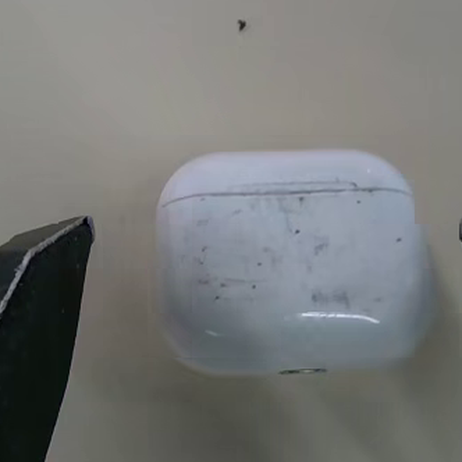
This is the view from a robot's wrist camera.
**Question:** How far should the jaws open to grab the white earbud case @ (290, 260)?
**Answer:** roughly 4.9 cm

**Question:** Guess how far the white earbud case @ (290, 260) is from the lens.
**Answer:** roughly 9.5 cm

